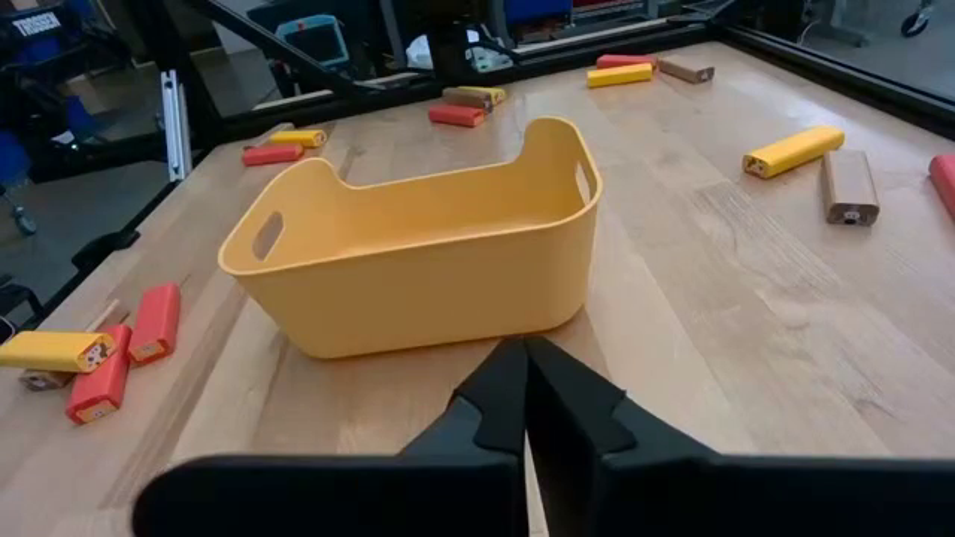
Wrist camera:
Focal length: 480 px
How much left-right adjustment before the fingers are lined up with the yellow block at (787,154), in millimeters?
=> right: 215
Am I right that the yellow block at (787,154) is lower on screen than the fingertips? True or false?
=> false
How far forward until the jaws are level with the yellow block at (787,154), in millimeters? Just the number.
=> 263
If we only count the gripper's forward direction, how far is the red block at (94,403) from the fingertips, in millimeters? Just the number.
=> 139
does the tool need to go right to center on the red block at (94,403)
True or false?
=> false
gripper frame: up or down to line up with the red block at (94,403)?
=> down
